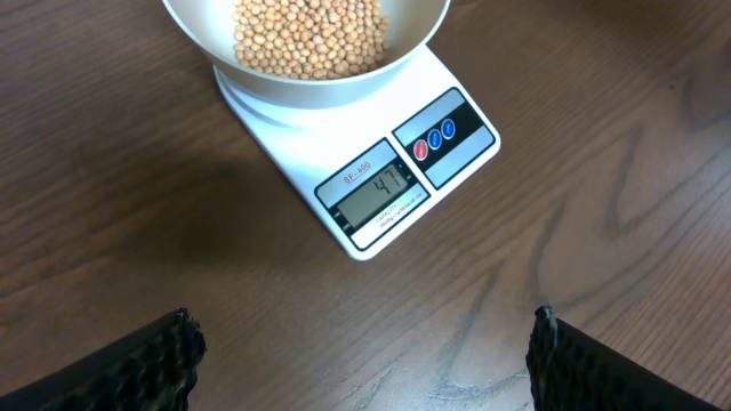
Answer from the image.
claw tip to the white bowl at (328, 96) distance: 0.147 meters
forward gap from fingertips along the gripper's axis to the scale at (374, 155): 0.188 meters
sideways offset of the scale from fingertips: Right by 0.004 meters
